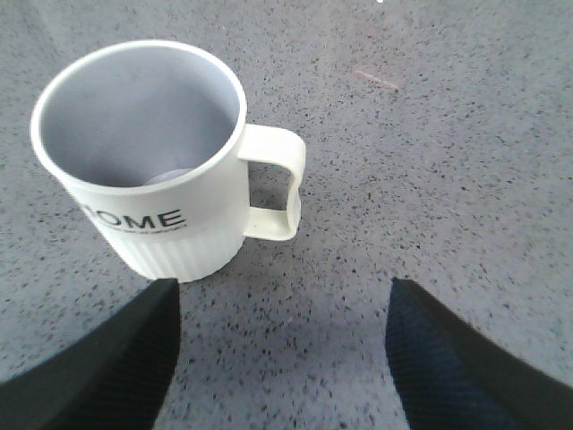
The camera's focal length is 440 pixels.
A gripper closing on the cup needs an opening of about one hundred twelve millimetres.
